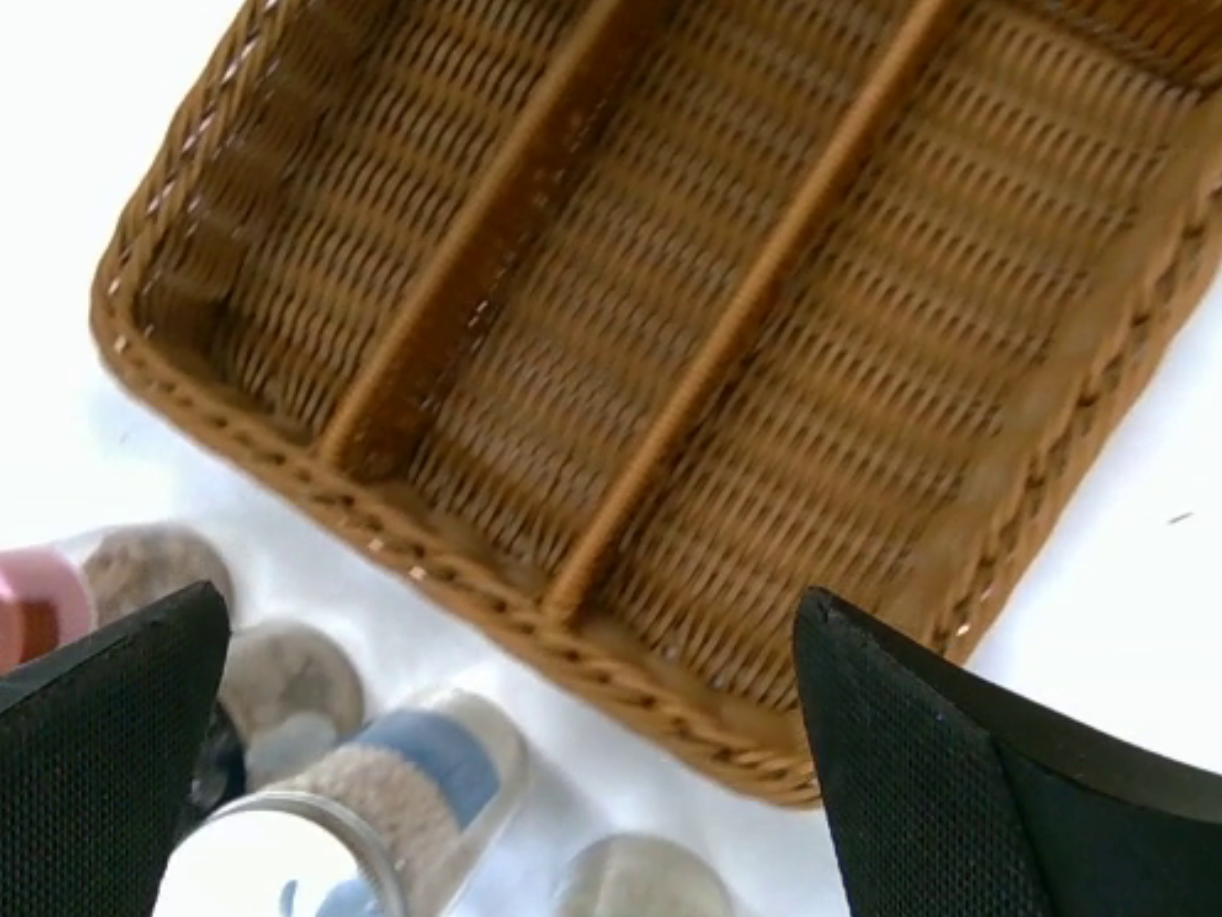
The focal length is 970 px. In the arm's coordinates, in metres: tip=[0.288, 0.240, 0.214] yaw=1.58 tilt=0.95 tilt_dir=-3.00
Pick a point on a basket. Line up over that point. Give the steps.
Basket: pixel (705, 277)
Where the gripper would land: (630, 569)
Error right in the image: about 0.026 m
Error up in the image: about 0.101 m
Image right, in the arm's axes = (cos(yaw), sin(yaw)) = (cos(1.58), sin(1.58)) = (-0.009, 1.000)
Image up, in the arm's axes = (-sin(yaw), cos(yaw)) = (-1.000, -0.009)
Move = error right * image right + error up * image up = 0.026 * (-0.009, 1.000) + 0.101 * (-1.000, -0.009) = (-0.101, 0.025) m
Goal = tip + move = (0.288, 0.240) + (-0.101, 0.025) = (0.187, 0.265) m
Length of the move = sqrt((-0.101)^2 + 0.025^2) = 0.104 m
Lined up to begin with (within 0.02 m)? 0.104 >= 0.02, so no
